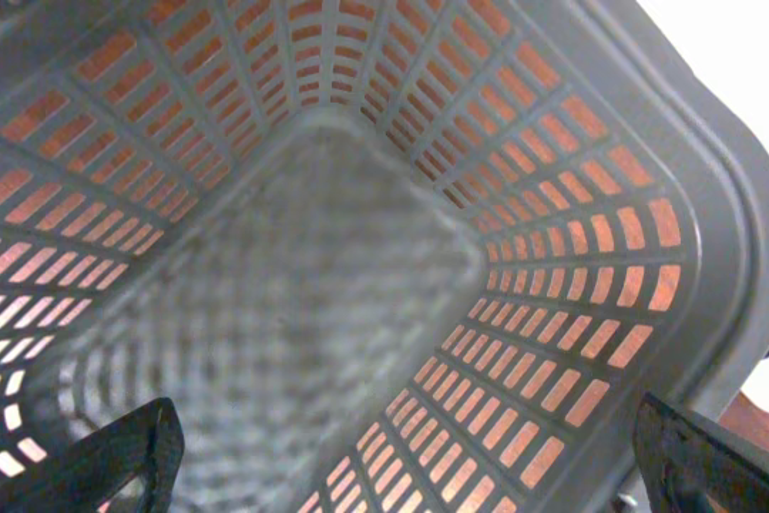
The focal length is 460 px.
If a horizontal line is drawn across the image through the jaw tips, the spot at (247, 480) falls below it.
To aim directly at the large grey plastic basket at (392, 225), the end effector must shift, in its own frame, down.
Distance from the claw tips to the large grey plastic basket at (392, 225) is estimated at 13.0 inches.
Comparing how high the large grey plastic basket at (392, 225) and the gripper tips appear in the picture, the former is higher.
